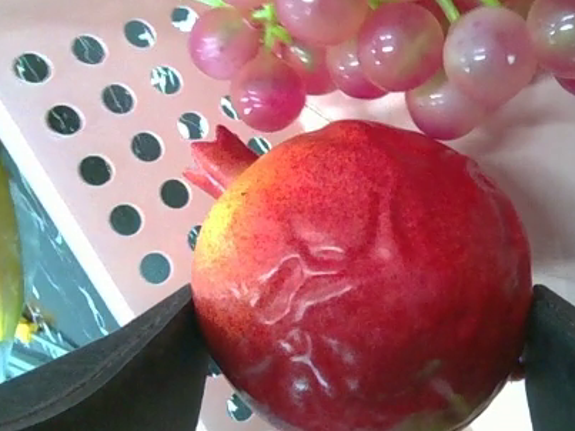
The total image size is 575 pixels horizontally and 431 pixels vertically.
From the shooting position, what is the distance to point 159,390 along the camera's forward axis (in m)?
0.11

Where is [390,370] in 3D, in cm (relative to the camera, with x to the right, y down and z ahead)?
(1.9, 2.8, 10.9)

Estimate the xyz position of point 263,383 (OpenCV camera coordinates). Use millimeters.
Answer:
(-4, 32, 119)

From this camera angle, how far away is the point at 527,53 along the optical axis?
0.352ft

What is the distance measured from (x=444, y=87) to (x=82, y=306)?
1.290 ft

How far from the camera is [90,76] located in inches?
6.99

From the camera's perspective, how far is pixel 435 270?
0.11 meters

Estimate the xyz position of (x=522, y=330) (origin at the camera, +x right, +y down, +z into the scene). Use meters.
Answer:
(0.049, 0.024, 0.123)

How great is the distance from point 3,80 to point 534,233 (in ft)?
0.47

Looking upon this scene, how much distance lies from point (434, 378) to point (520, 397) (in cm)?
9.6

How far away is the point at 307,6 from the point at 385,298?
59 mm

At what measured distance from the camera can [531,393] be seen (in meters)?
0.13

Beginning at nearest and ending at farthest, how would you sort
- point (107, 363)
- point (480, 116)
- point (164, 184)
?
point (107, 363) < point (480, 116) < point (164, 184)

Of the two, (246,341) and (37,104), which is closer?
(246,341)

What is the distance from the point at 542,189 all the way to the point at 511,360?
51mm

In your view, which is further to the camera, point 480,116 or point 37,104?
point 37,104

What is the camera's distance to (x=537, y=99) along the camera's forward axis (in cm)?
14.2

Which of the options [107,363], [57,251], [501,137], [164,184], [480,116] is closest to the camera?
[107,363]

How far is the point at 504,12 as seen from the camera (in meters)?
0.11

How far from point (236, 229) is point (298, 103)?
5.7 cm

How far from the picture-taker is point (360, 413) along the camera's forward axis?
0.11m

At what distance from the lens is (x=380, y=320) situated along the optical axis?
0.11 m

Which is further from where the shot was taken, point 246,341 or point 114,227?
point 114,227
